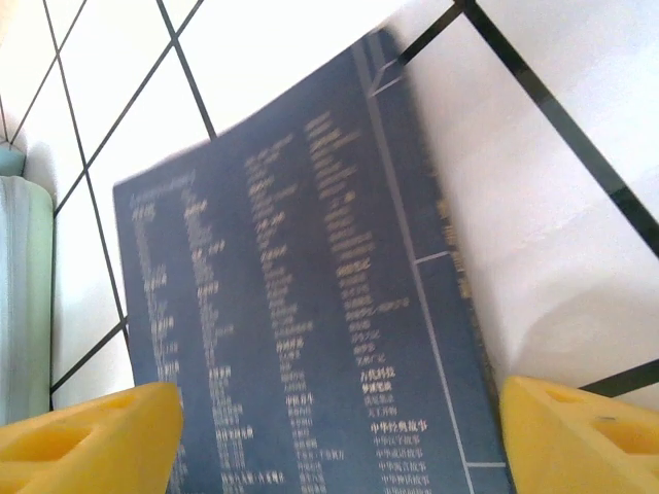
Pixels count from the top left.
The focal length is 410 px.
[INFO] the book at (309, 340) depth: 124 mm
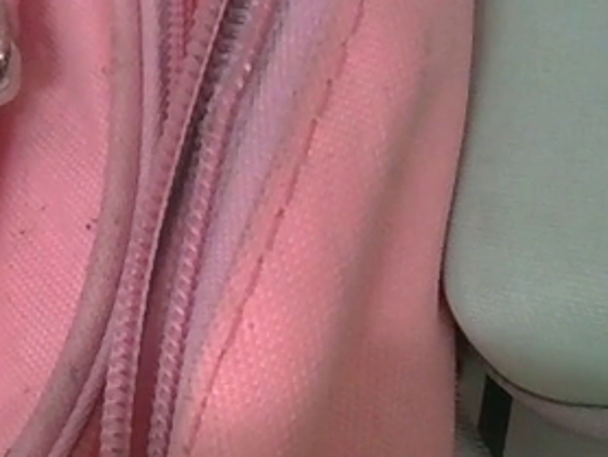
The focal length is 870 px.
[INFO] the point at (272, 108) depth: 87 mm
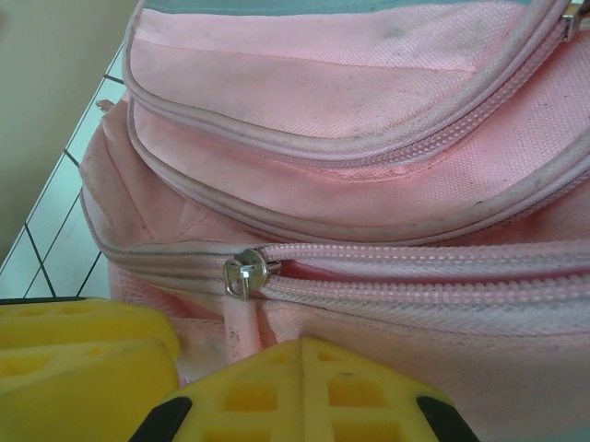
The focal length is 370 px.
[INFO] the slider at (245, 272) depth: 110 mm
